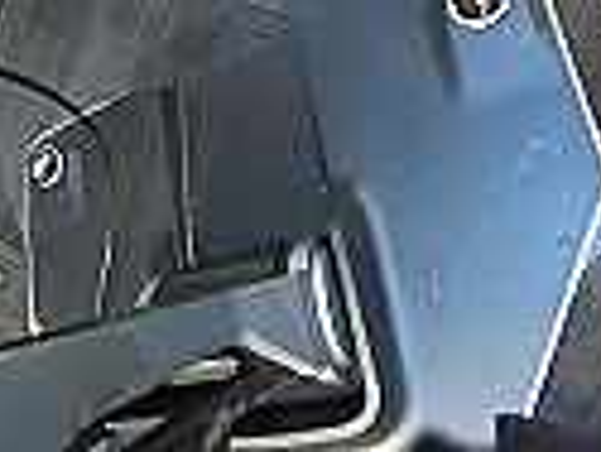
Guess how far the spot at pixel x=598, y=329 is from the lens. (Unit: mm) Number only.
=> 561
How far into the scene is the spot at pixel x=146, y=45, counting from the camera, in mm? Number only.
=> 797
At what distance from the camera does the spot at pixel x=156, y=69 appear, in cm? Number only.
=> 79.1
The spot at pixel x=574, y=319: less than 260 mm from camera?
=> No
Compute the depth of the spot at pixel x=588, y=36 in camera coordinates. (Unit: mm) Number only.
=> 575
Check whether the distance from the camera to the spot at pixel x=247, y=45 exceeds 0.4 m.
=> Yes
